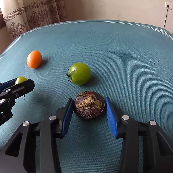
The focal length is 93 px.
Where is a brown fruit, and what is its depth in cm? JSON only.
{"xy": [89, 105], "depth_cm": 10.0}
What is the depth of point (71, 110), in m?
0.100
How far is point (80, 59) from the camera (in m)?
0.193
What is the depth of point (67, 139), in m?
0.098
